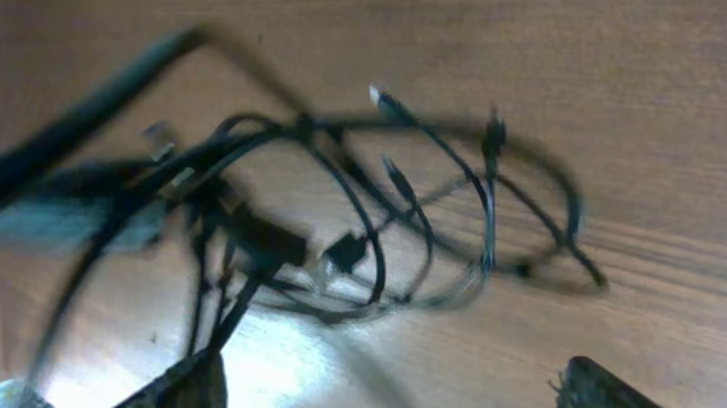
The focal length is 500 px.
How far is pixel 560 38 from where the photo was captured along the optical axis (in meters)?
0.29

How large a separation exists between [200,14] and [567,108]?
1.180ft

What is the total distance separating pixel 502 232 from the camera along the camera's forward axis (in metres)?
0.33

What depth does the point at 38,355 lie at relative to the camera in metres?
0.80

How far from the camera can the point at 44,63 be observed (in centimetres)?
67.2

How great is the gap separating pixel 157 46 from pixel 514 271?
0.43 m

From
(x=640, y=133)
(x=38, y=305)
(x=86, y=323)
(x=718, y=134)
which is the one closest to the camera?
(x=718, y=134)

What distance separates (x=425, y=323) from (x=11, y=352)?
809 mm

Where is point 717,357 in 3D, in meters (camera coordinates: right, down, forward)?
(0.195, 0.085, 0.259)

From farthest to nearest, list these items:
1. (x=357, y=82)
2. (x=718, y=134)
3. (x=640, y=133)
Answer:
(x=357, y=82)
(x=640, y=133)
(x=718, y=134)

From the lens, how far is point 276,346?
1.544ft

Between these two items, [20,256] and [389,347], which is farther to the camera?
[20,256]

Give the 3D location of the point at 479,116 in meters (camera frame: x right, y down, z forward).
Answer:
(0.078, -0.059, 0.326)

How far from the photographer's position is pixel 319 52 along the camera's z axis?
15.74 inches

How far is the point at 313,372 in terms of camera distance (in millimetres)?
446

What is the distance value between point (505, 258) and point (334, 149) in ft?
0.53

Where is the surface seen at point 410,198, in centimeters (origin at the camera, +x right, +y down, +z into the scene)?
(3.5, -0.4, 36.4)

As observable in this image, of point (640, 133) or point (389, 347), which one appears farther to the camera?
point (389, 347)

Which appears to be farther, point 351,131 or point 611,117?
point 351,131

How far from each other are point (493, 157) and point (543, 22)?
8.9cm

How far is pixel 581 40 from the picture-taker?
0.924 ft

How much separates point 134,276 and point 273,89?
31.5 cm

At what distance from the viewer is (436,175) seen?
350 millimetres
